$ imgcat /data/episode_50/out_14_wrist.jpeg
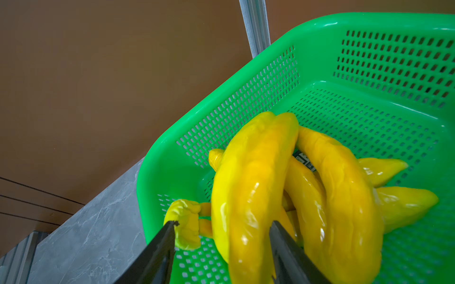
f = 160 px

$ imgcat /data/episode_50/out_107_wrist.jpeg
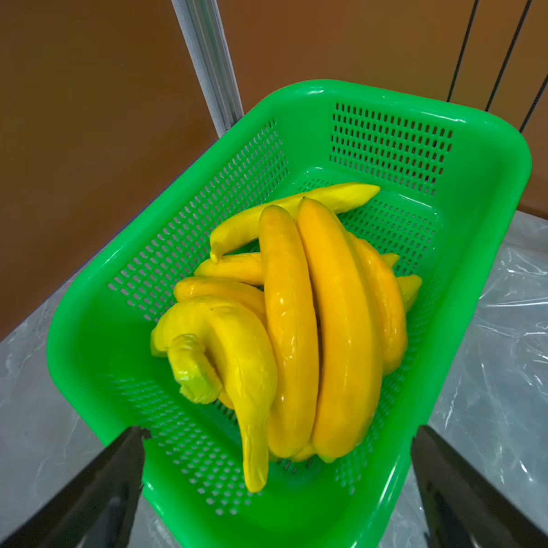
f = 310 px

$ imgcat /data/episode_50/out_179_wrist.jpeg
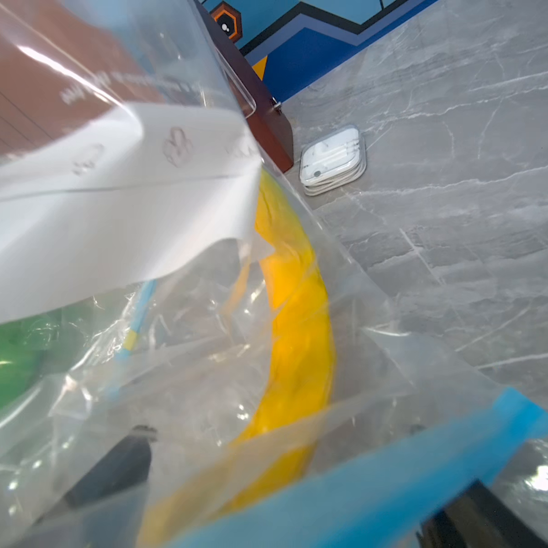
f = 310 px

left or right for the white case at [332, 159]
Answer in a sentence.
Aligning the TCP with the white case at [332, 159] requires a shift to the right.
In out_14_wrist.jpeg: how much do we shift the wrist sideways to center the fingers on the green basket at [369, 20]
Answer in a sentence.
For the fingers to line up with the green basket at [369, 20], the hand should shift 192 millimeters to the right.
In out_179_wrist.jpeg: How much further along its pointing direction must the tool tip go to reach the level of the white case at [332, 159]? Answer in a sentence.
For the fingertips to be even with the white case at [332, 159], the arm must advance 236 millimeters.
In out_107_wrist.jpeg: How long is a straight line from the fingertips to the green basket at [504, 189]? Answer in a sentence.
From the fingertips, the distance to the green basket at [504, 189] comes to 246 millimeters.
